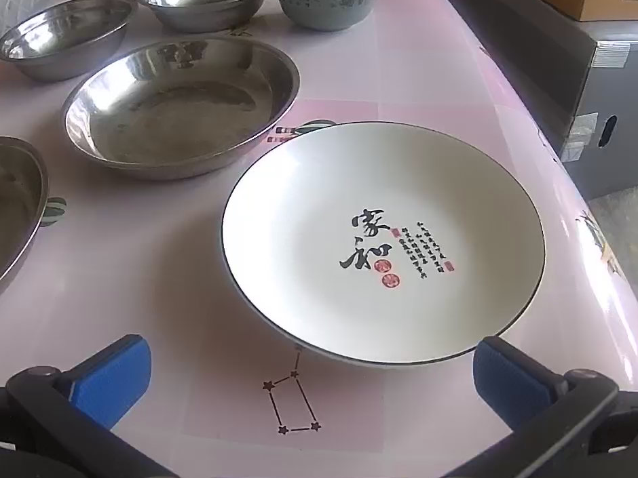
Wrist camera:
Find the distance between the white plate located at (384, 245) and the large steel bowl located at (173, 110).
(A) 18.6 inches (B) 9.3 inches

B

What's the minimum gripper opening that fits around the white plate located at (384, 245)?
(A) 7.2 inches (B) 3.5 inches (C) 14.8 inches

A

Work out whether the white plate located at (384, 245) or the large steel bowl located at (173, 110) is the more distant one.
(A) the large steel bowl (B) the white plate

A

